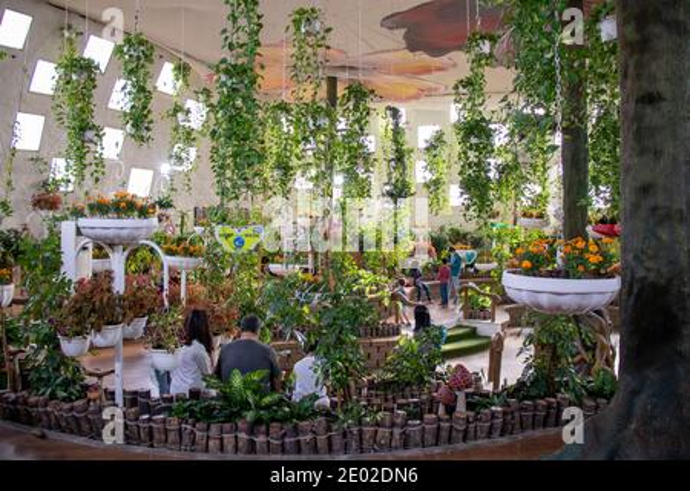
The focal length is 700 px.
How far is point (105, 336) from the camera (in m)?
4.586
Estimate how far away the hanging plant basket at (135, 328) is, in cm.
518.4
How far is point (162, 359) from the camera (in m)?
4.895
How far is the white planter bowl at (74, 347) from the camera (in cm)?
453.5
